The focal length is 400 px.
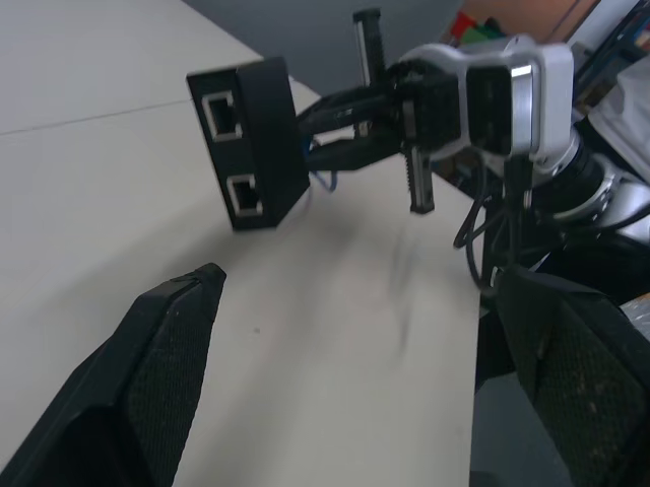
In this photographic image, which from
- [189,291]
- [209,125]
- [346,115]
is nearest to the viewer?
[189,291]

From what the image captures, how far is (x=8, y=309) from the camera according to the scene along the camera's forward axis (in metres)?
0.19

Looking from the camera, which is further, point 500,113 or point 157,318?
point 500,113

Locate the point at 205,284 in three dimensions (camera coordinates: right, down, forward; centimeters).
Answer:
(-2.7, 0.9, 9.1)

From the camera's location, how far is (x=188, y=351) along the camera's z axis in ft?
0.26

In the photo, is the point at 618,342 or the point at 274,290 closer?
the point at 618,342

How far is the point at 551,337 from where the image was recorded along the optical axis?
0.249 feet

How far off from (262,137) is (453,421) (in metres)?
0.23

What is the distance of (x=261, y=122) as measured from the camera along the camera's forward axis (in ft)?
0.52

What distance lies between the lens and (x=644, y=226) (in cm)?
32.2

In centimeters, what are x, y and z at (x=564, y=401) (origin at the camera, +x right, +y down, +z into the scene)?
(4.3, 2.8, 7.1)

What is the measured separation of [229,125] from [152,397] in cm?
11.5

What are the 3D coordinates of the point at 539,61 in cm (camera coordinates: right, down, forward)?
(9.3, -8.0, 17.1)

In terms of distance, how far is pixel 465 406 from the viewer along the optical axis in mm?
286

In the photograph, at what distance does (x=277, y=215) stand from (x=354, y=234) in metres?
0.21

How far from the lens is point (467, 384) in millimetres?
304

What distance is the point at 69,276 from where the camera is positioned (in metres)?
0.22

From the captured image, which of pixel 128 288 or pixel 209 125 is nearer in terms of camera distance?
pixel 209 125

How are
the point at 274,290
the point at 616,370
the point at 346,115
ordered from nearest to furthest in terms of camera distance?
the point at 616,370 < the point at 346,115 < the point at 274,290

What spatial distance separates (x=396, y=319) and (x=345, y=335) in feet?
0.19

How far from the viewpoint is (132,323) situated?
0.224ft

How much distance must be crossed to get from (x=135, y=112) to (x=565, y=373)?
385 millimetres

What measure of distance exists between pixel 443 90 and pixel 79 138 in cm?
26.6
